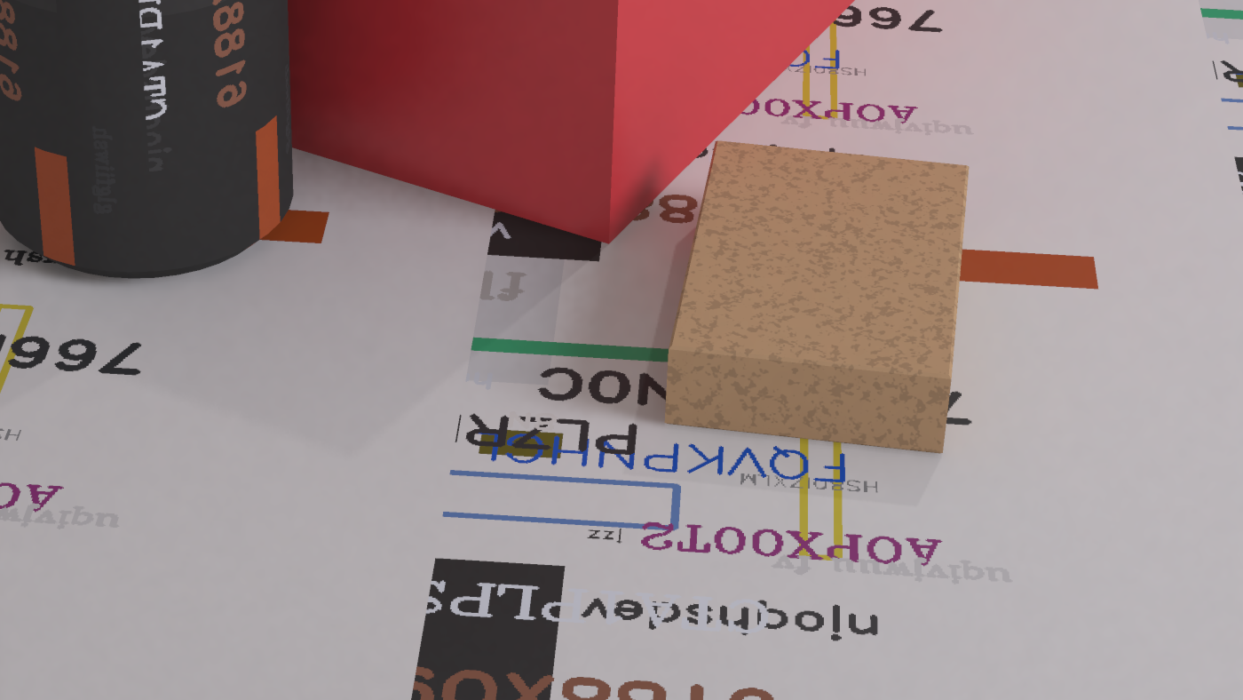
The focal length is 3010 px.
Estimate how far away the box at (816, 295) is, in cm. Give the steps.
Physical size ≈ 7.4 cm
Endpoints: (684, 282), (956, 309)
Apparent size = √((956 − 684)² + (309 − 282)²) = 273 px
Distance from the camera = focal length × physical size ÷ apparent size = 3010 × 7.4 ÷ 273 = 81.6 cm
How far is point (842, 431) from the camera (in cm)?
80.4
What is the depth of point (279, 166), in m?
0.869
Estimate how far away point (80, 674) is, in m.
0.717
